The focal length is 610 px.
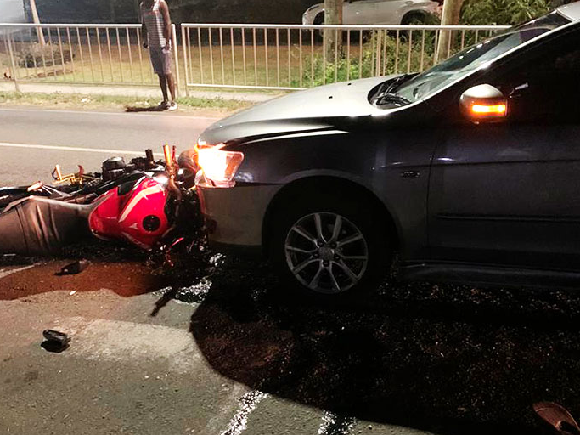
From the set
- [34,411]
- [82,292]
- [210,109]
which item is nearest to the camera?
[34,411]

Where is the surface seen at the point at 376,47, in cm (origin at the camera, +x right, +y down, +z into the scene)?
(140, -275, 975)

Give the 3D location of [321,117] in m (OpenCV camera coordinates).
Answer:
(0.18, -0.57, 3.45)

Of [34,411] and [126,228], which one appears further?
[126,228]

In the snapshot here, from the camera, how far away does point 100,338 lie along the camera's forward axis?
3522 millimetres

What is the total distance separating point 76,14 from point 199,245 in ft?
91.6

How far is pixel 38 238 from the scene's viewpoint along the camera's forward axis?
4497 millimetres

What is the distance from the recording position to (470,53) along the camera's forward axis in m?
3.92

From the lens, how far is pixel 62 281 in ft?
13.9

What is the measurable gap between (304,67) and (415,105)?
8.97 meters

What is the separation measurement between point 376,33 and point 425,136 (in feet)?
22.9

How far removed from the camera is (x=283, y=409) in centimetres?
285

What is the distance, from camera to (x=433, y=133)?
3.18m

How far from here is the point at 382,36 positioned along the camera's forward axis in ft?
30.9

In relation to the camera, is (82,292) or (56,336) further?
(82,292)

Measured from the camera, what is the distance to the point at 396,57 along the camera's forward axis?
9338 mm

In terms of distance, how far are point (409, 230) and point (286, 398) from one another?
3.69 feet

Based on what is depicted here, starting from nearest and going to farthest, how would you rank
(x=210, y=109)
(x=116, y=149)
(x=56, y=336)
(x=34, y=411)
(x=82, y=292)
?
(x=34, y=411), (x=56, y=336), (x=82, y=292), (x=116, y=149), (x=210, y=109)

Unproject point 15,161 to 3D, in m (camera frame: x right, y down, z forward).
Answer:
(-3.19, -0.65, 7.13)

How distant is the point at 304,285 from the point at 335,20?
8929 millimetres

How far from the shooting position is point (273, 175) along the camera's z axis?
3.48 meters

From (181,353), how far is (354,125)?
156 centimetres

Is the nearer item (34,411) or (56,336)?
(34,411)
